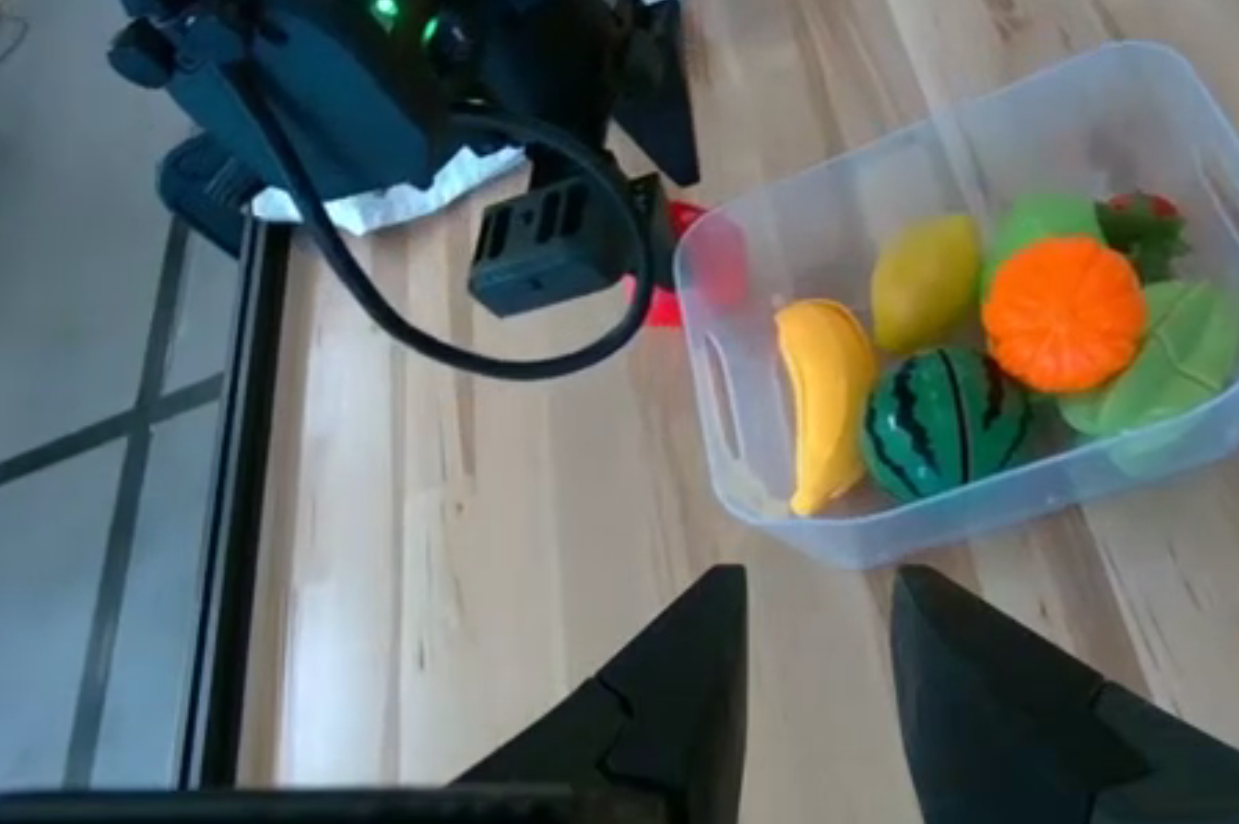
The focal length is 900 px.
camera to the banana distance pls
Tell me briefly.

The camera is separated from the banana by 13.6 in.

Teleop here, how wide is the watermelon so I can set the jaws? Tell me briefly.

The width across the watermelon works out to 2.3 in.

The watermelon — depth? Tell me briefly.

Along the camera's viewing axis, the watermelon is 12.5 in out.

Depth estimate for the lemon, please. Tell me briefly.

The distance between the lens and the lemon is 13.9 in.

